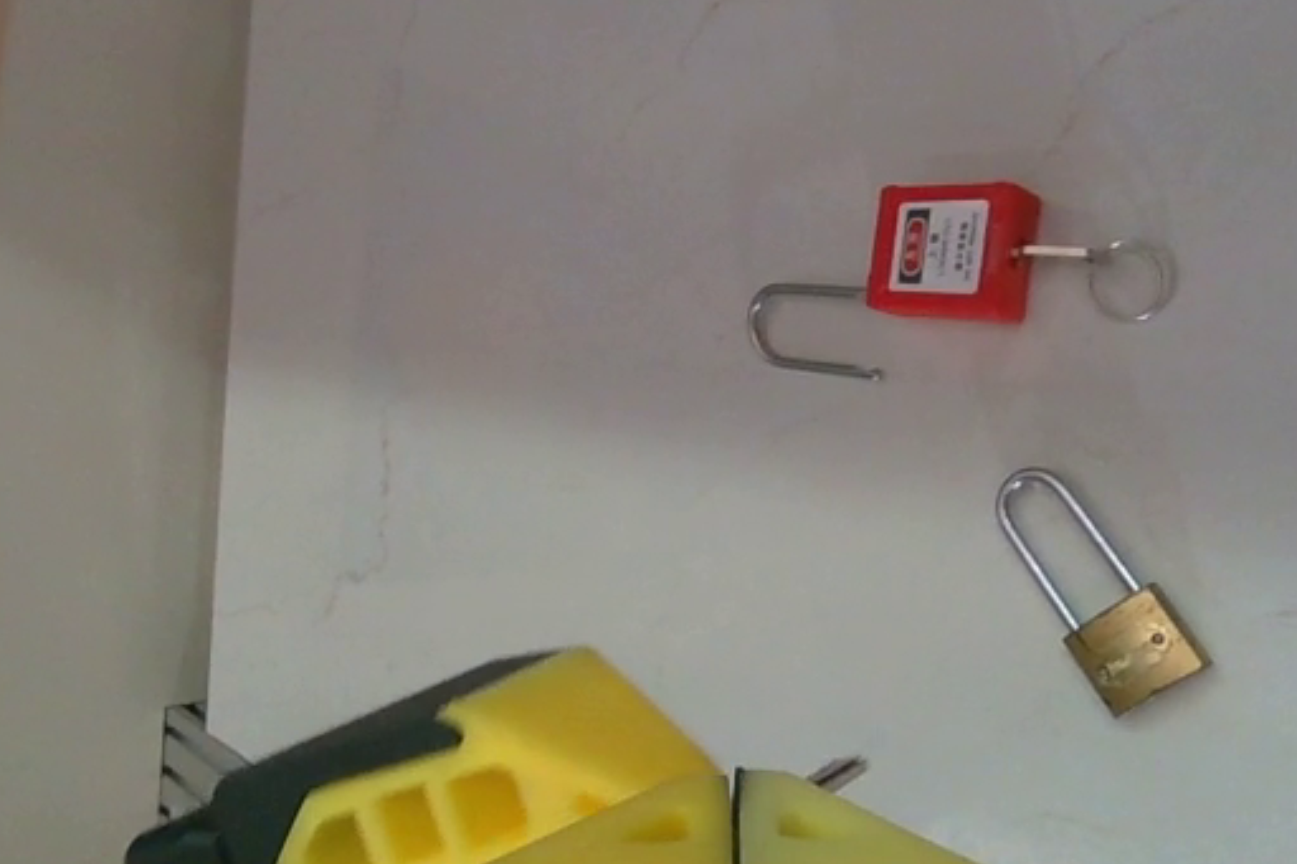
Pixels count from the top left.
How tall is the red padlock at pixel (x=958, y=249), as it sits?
Approximately 2.1 centimeters.
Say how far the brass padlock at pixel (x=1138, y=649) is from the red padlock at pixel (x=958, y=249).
Approximately 12.4 centimeters.
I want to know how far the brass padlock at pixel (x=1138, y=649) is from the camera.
Approximately 26.7 centimeters.
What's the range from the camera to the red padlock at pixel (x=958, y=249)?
Approximately 29.2 centimeters.
